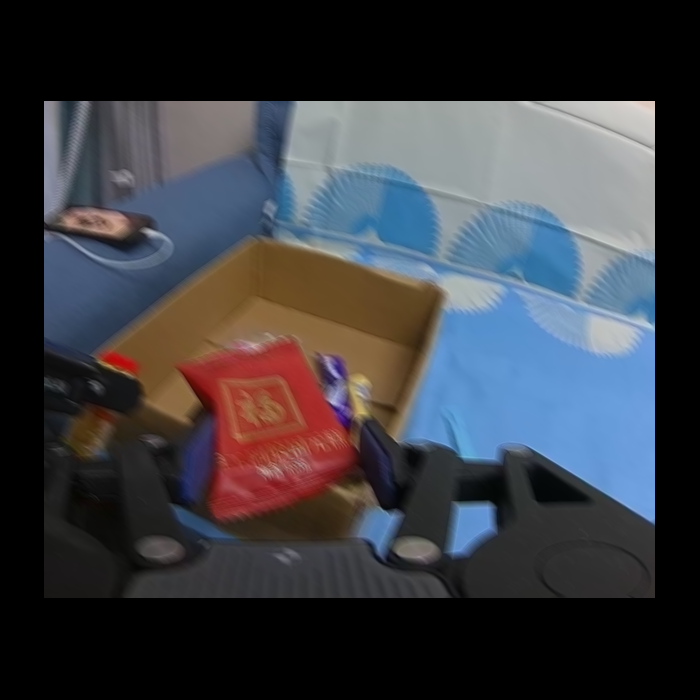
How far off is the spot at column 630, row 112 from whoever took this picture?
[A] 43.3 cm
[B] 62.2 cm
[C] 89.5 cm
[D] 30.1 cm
B
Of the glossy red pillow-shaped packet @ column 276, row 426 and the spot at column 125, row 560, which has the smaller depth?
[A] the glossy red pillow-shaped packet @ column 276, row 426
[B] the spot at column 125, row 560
B
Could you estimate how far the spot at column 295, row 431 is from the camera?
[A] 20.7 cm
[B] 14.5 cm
B
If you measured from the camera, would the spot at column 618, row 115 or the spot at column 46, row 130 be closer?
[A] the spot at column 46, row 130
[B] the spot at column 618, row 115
B
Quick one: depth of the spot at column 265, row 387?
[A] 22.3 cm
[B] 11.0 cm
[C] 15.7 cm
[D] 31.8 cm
C
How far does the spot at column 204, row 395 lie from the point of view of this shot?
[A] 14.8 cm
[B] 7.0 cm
A
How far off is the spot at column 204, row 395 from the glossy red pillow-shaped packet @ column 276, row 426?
2.9 cm
